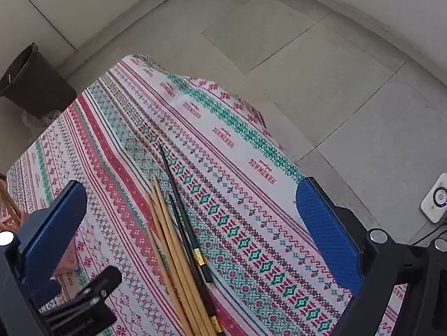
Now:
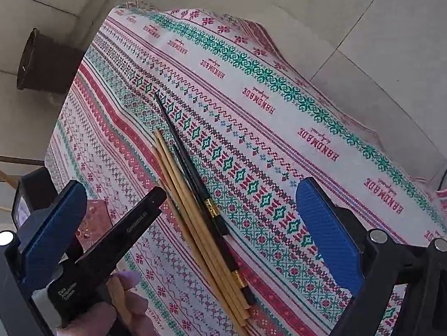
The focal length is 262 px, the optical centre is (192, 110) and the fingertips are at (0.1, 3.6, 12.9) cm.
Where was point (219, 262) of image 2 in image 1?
[198, 307]
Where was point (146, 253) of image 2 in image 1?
[113, 292]
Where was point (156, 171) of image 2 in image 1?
[144, 215]
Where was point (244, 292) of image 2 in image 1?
out of view
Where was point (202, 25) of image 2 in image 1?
[220, 97]
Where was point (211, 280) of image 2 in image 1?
[185, 324]
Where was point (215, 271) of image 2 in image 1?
[191, 315]
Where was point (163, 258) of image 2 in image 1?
[133, 298]
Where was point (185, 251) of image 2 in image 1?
[160, 295]
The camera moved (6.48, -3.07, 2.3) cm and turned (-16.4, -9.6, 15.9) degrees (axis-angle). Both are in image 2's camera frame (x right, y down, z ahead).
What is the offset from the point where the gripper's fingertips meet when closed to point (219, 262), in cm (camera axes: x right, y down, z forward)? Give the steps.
Match in image 1: (198, 307)
Lens distortion: too large to triangulate
Estimated depth: about 23.0 cm
Right of the camera: about 2.8 cm
Down from the camera: about 15.3 cm
From the fingertips = (right, down, depth) - fingertips = (2.8, 15.3, 23.0) - (0.1, 3.6, 12.9) = (2.7, 11.7, 10.1) cm
Is that point where the fingertips would close? no
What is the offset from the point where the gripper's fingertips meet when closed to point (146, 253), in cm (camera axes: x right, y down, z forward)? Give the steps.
Match in image 1: (113, 292)
Lens distortion: noticeable, but triangulation still works here
With the camera's turn undone = (113, 292) rotated by (16.4, 9.6, -15.9) degrees = (201, 202)
Shift in x = 201 - 146 = 55 px
Pixels from centre = 201 - 192 = 9 px
Depth = (focal length * move right - pixels from centre * move ahead) / shift = (262 * 6.48 - 9 * 2.3) / 55 = (1697.76 - 20.7) / 55 = 1677.06 / 55 = 30.5 cm
Right of the camera: about -6.0 cm
Down from the camera: about 19.0 cm
From the fingertips = (right, down, depth) - fingertips = (-6.0, 19.0, 30.5) - (0.1, 3.6, 12.9) = (-6.1, 15.4, 17.6) cm
Is that point where the fingertips would close? no
